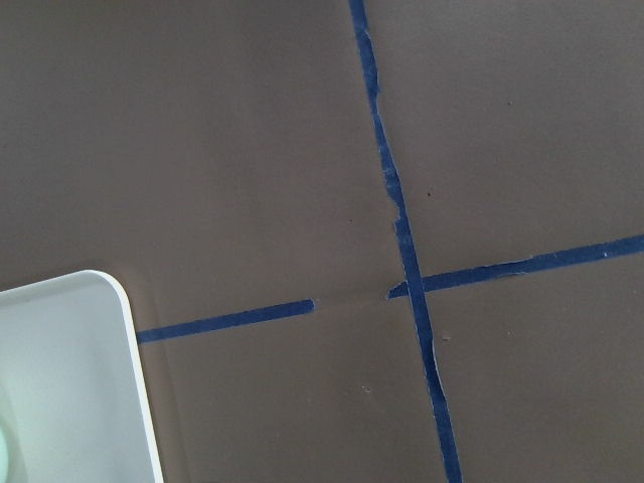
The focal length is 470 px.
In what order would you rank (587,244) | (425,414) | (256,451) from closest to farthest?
1. (587,244)
2. (425,414)
3. (256,451)

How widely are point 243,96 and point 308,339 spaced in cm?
18.5

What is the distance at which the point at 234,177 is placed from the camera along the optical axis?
34.8 cm

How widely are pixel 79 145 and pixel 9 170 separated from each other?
8.0 cm

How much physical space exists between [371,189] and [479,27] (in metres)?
0.123

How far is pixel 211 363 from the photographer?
355 millimetres

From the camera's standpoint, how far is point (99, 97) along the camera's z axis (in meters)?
0.382

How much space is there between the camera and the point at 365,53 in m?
0.319

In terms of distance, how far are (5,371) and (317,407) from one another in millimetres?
287

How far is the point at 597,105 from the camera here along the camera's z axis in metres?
0.279

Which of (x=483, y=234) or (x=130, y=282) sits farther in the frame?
(x=130, y=282)

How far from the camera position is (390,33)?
1.030ft

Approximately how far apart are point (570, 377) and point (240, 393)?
224 mm

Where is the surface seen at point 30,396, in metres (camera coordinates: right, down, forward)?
(-0.253, 0.136, 0.401)

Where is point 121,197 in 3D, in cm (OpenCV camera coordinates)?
(-16.3, -3.4, 37.7)

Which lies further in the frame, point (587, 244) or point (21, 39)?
point (21, 39)

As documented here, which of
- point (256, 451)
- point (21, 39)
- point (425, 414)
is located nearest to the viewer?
point (425, 414)

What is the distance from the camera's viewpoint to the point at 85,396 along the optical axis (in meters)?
0.385

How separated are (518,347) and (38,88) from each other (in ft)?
1.419

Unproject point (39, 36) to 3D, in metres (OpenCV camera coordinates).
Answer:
(-0.245, -0.176, 0.400)

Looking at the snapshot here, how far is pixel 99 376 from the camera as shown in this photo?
1.248 ft

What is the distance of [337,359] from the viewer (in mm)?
327

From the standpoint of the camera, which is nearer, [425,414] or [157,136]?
[425,414]
